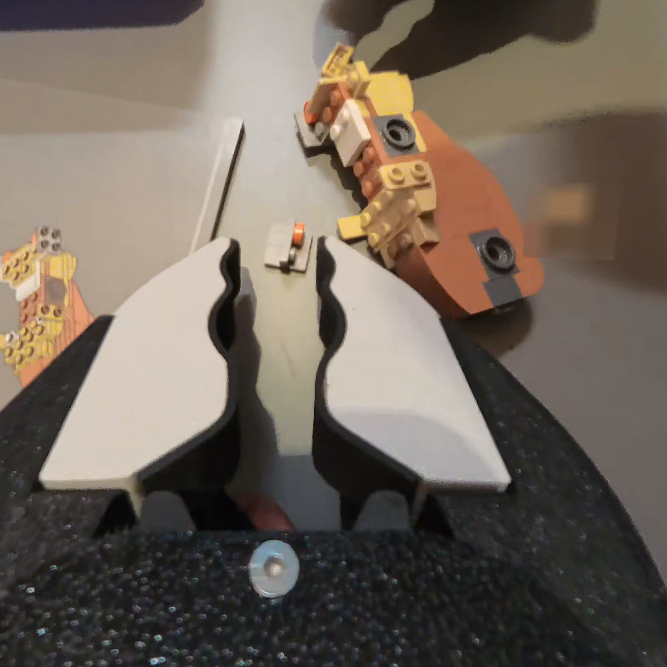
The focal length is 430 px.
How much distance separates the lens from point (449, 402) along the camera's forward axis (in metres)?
0.080

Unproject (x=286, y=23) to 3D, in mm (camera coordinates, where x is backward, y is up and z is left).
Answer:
(-169, 137, 21)

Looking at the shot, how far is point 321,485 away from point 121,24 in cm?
20.7

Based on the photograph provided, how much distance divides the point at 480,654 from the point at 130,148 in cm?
17.6

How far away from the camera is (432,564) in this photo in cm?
5.6

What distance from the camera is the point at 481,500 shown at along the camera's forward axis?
0.220ft

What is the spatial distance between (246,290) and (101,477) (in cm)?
10.0

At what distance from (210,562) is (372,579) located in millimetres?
18

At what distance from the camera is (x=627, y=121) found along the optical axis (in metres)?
0.175

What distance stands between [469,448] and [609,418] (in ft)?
0.365

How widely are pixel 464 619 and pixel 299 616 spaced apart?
1.7cm

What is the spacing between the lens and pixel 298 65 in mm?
167

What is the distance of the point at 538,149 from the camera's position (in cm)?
17.1

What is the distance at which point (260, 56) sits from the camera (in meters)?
0.166

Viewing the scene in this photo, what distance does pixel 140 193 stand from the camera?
151 millimetres

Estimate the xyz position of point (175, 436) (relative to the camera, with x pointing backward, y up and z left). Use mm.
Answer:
(-68, -16, 26)

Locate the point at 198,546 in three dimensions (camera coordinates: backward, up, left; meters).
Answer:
(-0.053, -0.025, 0.017)

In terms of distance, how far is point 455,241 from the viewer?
13.8 centimetres
